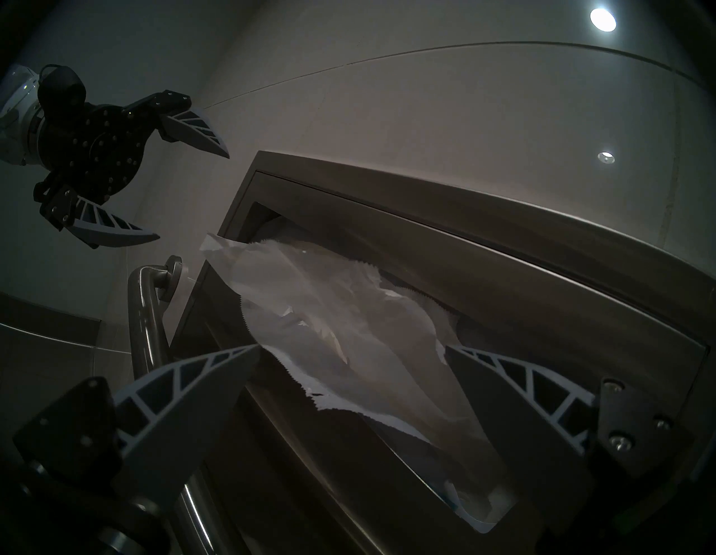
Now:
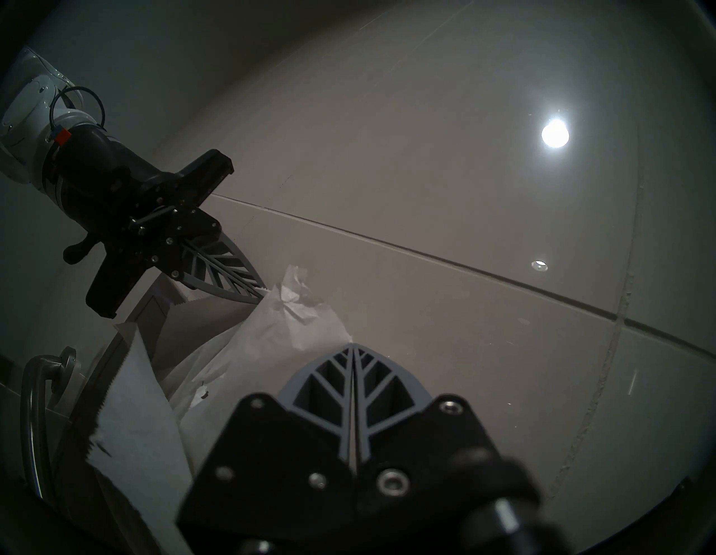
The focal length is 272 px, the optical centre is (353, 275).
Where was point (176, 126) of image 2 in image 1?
[214, 61]
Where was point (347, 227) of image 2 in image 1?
[441, 44]
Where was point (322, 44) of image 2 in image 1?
out of view
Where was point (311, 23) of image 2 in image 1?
out of view
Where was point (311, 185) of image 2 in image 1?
[391, 31]
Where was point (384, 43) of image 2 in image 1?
out of view
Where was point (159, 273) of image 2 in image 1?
[254, 156]
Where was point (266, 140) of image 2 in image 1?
[325, 22]
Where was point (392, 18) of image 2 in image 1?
out of view
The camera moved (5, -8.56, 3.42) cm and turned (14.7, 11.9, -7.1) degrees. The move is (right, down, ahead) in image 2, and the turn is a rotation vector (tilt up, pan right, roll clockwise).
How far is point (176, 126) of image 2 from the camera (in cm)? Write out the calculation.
Same point in image 1: (214, 61)
Lens distortion: too large to triangulate
Depth ≈ 104.2 cm
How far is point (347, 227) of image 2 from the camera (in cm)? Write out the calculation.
Same point in image 1: (441, 44)
Lens distortion: too large to triangulate
Depth ≈ 21.0 cm
